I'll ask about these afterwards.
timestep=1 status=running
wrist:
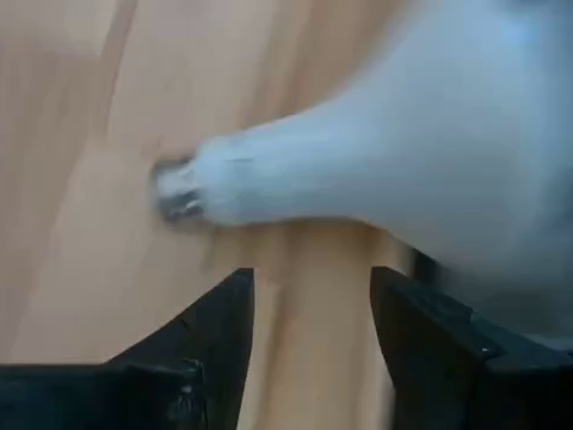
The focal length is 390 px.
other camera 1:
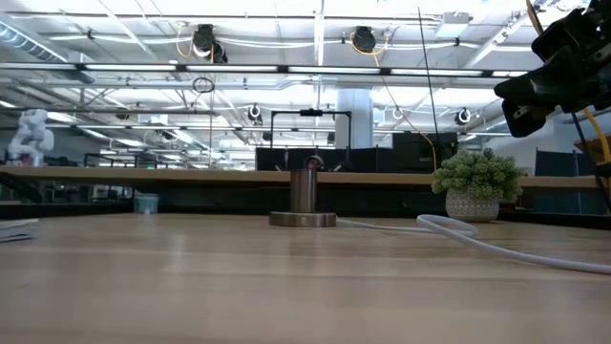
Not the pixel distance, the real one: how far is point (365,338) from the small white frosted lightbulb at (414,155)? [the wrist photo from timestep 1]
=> 81 mm
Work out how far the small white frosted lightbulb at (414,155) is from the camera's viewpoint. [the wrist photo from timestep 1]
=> 127 mm
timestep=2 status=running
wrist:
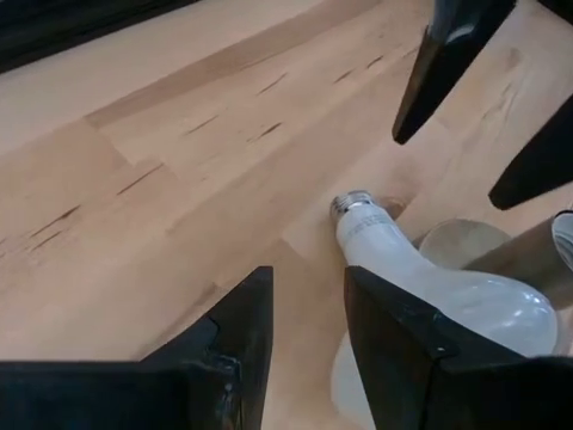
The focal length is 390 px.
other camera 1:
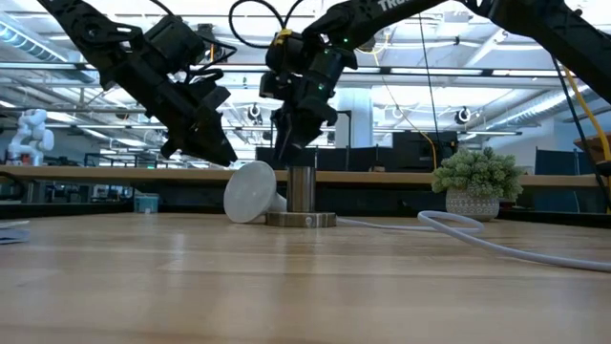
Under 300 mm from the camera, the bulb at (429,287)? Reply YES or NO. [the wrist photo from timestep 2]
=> YES
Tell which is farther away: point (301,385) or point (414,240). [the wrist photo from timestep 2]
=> Point (414,240)
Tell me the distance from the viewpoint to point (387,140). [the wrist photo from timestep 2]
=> 293 mm
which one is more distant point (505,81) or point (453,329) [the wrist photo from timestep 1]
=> Point (505,81)
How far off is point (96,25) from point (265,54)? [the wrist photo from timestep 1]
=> 69 mm
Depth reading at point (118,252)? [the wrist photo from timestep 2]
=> 184 mm
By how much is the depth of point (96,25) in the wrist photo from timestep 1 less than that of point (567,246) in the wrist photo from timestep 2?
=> 34 mm
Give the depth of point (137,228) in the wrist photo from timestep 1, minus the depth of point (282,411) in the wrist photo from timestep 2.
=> -25 mm
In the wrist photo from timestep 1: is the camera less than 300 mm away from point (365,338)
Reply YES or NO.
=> YES
